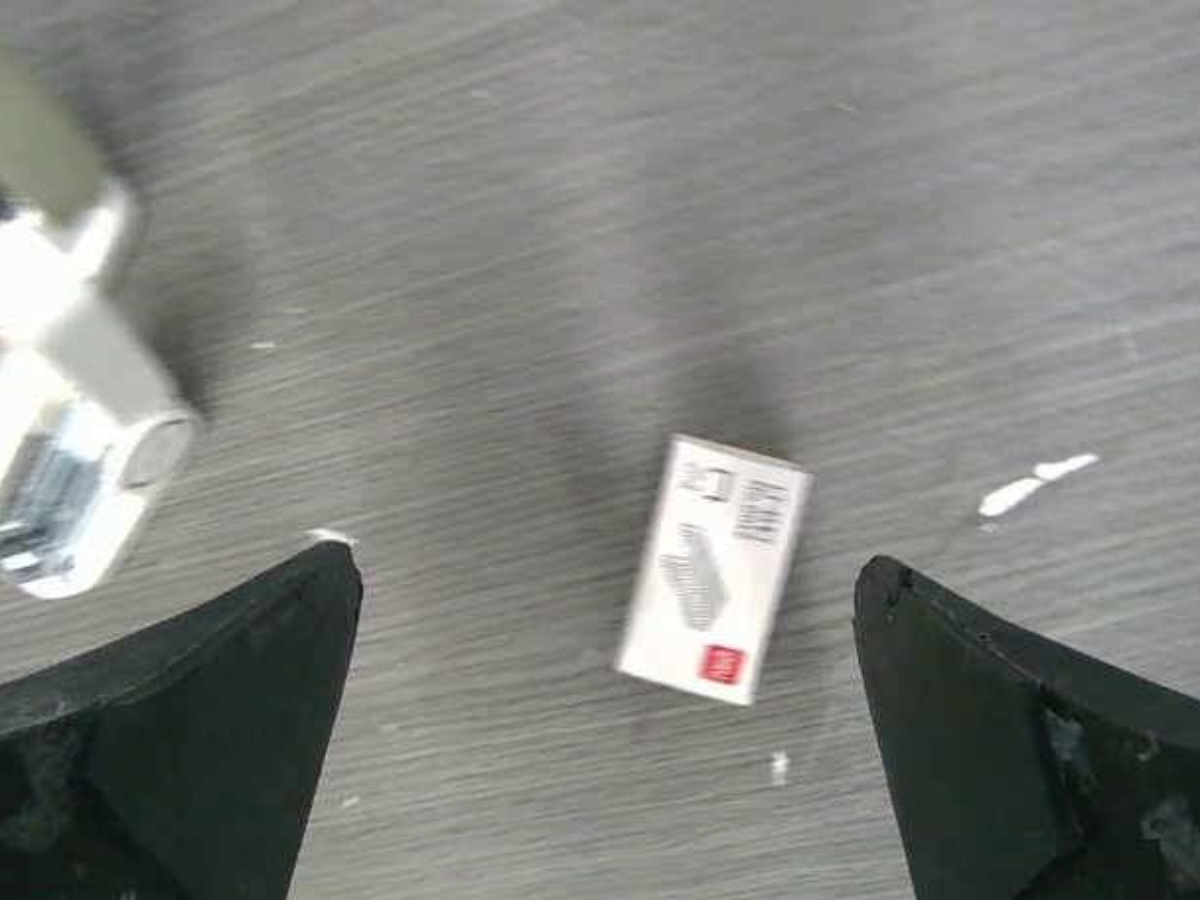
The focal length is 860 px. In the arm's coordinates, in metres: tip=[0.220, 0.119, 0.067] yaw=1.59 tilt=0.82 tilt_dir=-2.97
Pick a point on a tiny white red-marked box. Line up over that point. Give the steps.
Tiny white red-marked box: at (715, 567)
Going straight down, the gripper lands at: (645, 529)
Offset right in the picture ≈ 0.018 m
Offset up in the picture ≈ -0.006 m
Picture right, in the arm's axes = (cos(yaw), sin(yaw)) = (cos(1.59), sin(1.59)) = (-0.019, 1.000)
Picture up, in the arm's axes = (-sin(yaw), cos(yaw)) = (-1.000, -0.019)
Move = offset right * picture right + offset up * picture up = 0.018 * (-0.019, 1.000) + (-0.006) * (-1.000, -0.019) = (0.006, 0.018) m
New position = tip + move = (0.220, 0.119) + (0.006, 0.018) = (0.226, 0.137) m
Distance to move = sqrt(0.006^2 + 0.018^2) = 0.019 m
Lined up already (within 0.02 m)? 0.019 < 0.02, so yes
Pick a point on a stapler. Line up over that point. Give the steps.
Stapler: at (14, 415)
Going straight down, the gripper lands at: (645, 529)
Offset right in the picture ≈ -0.158 m
Offset up in the picture ≈ 0.027 m
Picture right, in the arm's axes = (cos(yaw), sin(yaw)) = (cos(1.59), sin(1.59)) = (-0.019, 1.000)
Picture up, in the arm's axes = (-sin(yaw), cos(yaw)) = (-1.000, -0.019)
Move = offset right * picture right + offset up * picture up = -0.158 * (-0.019, 1.000) + 0.027 * (-1.000, -0.019) = (-0.024, -0.159) m
New position = tip + move = (0.220, 0.119) + (-0.024, -0.159) = (0.196, -0.040) m
Distance to move = sqrt((-0.024)^2 + (-0.159)^2) = 0.161 m
Lined up already (within 0.02 m)? 0.161 >= 0.02, so no
